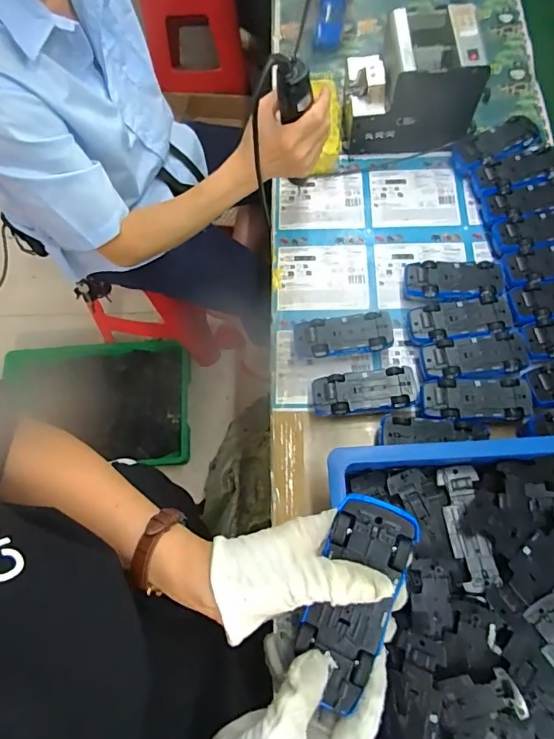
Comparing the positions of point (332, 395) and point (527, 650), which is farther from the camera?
point (332, 395)

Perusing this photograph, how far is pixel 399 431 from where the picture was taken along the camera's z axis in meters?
0.55

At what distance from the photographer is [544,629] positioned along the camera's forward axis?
16.83 inches

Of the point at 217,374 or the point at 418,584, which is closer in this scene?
the point at 418,584

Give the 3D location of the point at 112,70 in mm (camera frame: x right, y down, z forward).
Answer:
(-266, -483, 742)

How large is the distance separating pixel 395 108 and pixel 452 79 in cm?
8.1

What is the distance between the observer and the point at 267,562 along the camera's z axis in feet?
0.95

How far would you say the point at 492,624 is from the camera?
17.54 inches

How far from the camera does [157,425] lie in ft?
4.26

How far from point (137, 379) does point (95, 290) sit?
1.416ft

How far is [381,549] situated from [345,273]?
46.4cm

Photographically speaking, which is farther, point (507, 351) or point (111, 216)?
point (111, 216)

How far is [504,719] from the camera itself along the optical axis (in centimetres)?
43.7

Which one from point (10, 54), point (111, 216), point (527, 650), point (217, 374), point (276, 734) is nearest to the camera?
point (276, 734)

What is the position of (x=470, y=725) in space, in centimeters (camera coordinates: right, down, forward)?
(17.5, 32.2, 41.5)

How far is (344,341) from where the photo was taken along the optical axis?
59.8cm

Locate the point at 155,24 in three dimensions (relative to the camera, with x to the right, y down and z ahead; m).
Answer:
(-0.357, -1.010, 1.344)

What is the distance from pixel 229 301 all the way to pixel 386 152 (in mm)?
408

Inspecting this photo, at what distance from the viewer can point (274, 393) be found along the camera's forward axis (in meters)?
0.62

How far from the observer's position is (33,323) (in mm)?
1474

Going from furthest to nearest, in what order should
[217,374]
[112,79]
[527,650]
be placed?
[217,374] → [112,79] → [527,650]

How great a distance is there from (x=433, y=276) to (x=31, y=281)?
4.577 ft

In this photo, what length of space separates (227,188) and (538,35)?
0.69 metres
